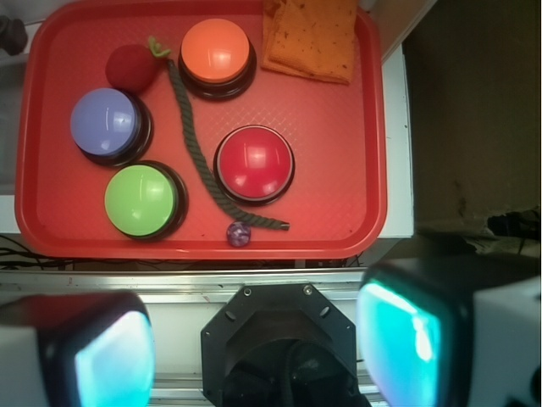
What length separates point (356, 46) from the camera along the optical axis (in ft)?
1.021

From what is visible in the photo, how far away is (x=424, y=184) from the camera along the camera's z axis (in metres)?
0.320

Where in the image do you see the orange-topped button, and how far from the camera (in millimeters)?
(218, 51), 275 millimeters

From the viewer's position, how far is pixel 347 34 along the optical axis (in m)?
0.302

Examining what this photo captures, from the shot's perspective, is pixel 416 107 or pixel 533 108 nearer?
pixel 533 108

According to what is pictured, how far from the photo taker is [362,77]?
31.2 centimetres

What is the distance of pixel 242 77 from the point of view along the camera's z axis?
0.288m

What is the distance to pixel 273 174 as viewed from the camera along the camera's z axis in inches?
11.07

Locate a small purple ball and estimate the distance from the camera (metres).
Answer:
[239,233], 0.284 metres

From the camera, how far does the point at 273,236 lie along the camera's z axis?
0.980 ft

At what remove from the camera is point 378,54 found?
0.301 m

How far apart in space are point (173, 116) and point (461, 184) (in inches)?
13.11

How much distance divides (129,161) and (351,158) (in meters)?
0.240

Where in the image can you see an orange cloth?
(308,38)

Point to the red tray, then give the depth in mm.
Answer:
(330,153), 307 mm

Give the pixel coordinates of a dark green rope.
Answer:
(199, 153)

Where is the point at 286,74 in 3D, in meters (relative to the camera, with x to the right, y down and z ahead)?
(0.033, -0.149, 0.309)

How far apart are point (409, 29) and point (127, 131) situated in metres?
0.294

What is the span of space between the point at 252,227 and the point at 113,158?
15.9cm

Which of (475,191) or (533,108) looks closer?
(533,108)

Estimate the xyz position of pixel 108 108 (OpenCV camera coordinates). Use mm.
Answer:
(-148, -99, 270)

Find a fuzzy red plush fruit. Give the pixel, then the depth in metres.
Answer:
(129, 67), 0.276 metres
